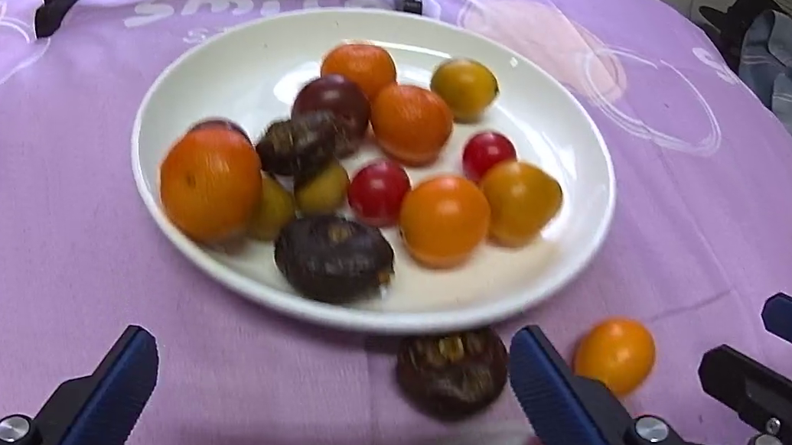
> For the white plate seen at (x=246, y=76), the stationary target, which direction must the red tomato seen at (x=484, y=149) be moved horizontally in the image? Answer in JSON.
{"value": "left"}
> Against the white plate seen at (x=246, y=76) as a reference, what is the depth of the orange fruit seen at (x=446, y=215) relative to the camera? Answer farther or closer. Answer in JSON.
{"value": "closer"}
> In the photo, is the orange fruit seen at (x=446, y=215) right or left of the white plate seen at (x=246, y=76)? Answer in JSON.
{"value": "right"}
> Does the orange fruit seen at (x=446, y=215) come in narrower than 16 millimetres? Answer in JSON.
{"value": false}
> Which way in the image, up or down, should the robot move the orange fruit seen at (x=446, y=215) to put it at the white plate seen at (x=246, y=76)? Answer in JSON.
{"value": "up"}
